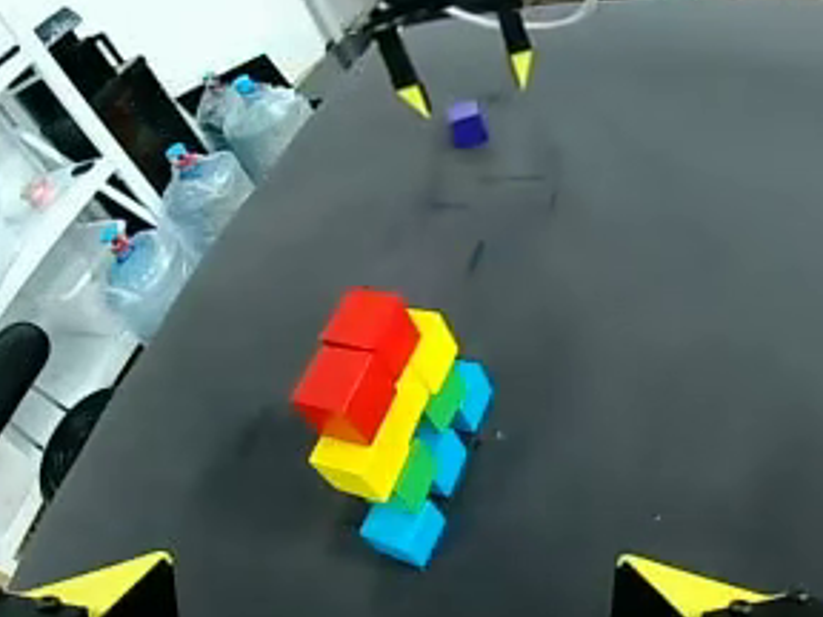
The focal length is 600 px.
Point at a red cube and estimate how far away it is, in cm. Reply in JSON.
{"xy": [347, 387], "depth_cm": 25.2}
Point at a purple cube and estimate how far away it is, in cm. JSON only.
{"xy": [467, 118], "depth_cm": 51.1}
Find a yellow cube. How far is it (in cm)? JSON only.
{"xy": [367, 472], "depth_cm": 26.0}
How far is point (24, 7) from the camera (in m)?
1.581
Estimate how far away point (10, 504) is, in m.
1.398
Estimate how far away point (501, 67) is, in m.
0.615
